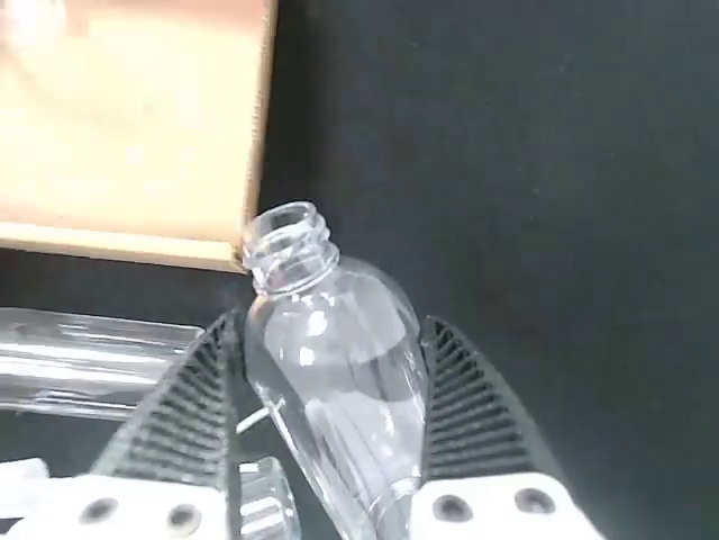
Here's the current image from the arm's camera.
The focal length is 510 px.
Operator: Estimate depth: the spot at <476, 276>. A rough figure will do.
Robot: Roughly 10 in.
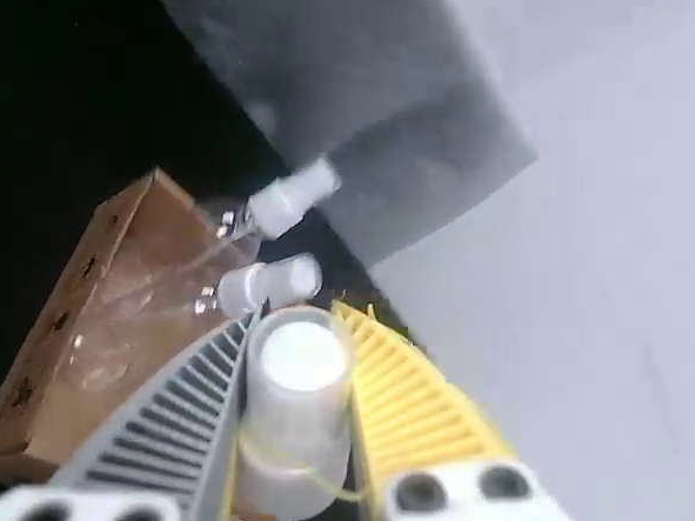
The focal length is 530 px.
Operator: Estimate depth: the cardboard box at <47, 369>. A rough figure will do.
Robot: Roughly 9 in.
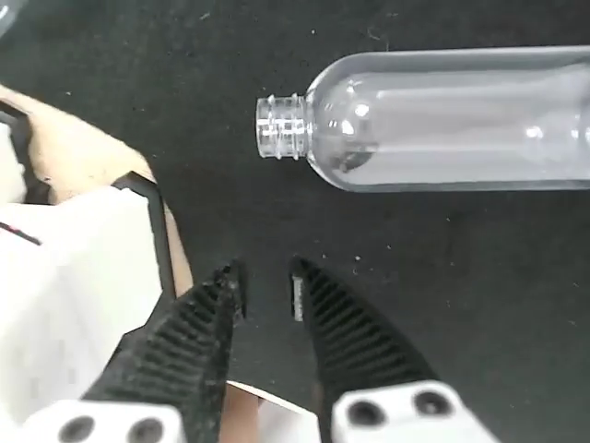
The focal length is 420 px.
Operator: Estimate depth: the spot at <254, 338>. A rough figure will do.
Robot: Roughly 8 in.
